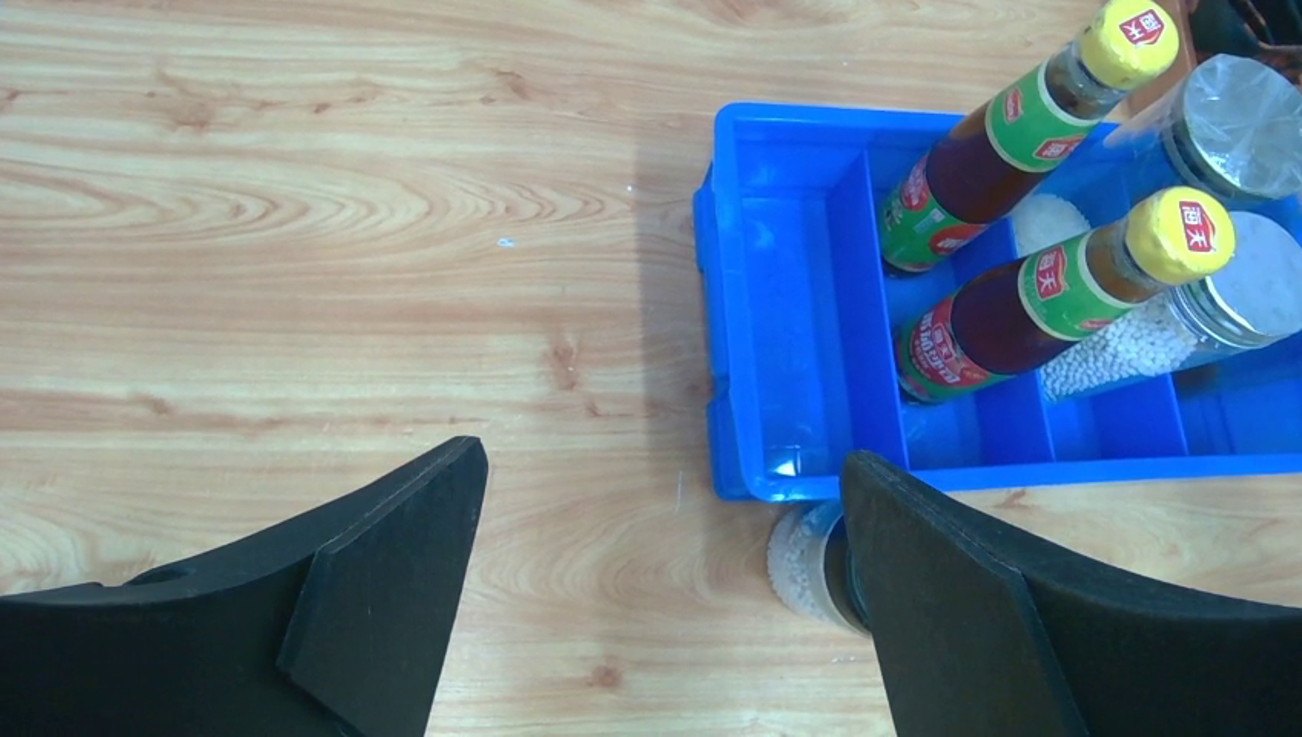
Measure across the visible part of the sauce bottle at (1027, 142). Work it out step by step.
Real size ≈ 4.1 cm
Endpoints: (991, 101), (1052, 170)
Size in the image = sqrt((1052 - 991)^2 + (170 - 101)^2) = 92 px
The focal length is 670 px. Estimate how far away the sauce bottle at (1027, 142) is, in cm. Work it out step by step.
Depth = focal length * real size / size in the image = 670 * 4.1 / 92 = 29.9 cm
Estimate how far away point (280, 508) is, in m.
0.338
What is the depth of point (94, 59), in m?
0.374
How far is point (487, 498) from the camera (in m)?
0.355
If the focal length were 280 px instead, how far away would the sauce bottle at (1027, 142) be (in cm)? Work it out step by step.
Depth = focal length * real size / size in the image = 280 * 4.1 / 92 = 12.5 cm
